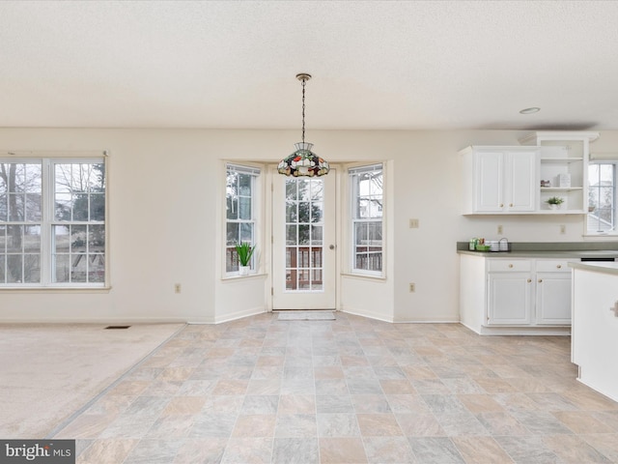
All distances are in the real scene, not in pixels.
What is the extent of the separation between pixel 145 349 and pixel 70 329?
1347mm

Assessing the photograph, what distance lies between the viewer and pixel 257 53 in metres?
2.50

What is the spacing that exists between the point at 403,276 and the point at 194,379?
273cm

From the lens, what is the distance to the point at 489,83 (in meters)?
3.00

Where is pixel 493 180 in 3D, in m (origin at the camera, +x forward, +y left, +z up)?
(3.99, -2.11, 0.59)

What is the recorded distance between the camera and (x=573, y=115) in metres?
3.82

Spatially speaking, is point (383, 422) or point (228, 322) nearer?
point (383, 422)

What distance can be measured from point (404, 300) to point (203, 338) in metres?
2.41

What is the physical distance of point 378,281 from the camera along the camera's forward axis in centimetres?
450

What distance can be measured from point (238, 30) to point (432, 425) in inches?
105

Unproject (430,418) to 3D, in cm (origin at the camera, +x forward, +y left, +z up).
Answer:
(210, -73, -112)

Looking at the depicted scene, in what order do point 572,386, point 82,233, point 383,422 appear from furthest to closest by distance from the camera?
point 82,233
point 572,386
point 383,422

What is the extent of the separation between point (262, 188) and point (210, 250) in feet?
3.59

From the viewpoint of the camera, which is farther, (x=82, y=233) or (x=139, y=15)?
(x=82, y=233)

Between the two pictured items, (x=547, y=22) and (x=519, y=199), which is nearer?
(x=547, y=22)

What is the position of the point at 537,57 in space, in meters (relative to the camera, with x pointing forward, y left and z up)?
(2.54, -1.66, 1.26)

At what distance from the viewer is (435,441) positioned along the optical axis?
187 centimetres

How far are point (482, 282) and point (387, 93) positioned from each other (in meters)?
2.26

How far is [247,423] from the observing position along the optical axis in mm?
2033

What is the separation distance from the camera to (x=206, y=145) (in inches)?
170

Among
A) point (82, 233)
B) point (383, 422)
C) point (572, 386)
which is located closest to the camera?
point (383, 422)

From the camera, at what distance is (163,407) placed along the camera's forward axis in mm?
2211

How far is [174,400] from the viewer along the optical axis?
230 centimetres
